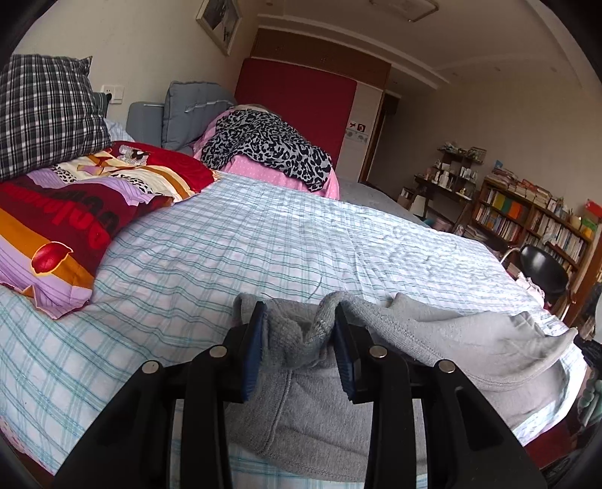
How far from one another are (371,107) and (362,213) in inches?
145.50

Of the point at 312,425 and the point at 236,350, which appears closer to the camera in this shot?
the point at 236,350

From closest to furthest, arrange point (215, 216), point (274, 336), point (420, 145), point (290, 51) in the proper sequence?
point (274, 336) < point (215, 216) < point (290, 51) < point (420, 145)

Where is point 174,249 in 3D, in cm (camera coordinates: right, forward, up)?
(-19.6, 33.2, -0.2)

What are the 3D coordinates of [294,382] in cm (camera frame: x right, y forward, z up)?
(-0.3, 15.9, -10.5)

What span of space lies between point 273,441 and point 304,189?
110.3 cm

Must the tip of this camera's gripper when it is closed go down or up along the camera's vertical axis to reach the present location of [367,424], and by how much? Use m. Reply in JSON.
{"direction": "down", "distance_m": 0.106}

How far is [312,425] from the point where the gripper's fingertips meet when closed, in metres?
0.101

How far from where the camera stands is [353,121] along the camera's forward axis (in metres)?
3.494

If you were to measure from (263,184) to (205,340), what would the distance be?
0.621 m

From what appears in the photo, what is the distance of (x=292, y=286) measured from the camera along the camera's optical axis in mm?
349

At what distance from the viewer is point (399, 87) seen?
12.969 ft

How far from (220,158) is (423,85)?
15.303 ft

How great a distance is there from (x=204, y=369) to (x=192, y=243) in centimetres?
33.6

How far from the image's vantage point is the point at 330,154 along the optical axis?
342.6 cm

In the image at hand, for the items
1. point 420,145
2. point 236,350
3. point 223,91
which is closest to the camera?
point 236,350

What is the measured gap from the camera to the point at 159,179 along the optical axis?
16.88 inches

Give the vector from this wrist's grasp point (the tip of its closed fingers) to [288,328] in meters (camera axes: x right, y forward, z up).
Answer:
(-0.005, -0.021, -0.004)

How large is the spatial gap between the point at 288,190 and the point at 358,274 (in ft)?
1.465

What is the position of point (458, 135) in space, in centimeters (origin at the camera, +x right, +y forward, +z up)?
(259.2, 274.4, 183.0)

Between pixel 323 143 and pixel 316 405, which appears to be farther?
pixel 323 143

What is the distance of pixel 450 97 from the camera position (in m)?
2.828

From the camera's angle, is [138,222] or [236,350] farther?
[138,222]

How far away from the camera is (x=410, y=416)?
44 mm

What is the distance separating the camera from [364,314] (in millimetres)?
127

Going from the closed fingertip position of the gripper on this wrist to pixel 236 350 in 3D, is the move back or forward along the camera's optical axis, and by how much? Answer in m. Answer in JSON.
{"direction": "back", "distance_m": 0.052}

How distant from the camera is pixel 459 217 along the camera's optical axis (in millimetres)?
2350
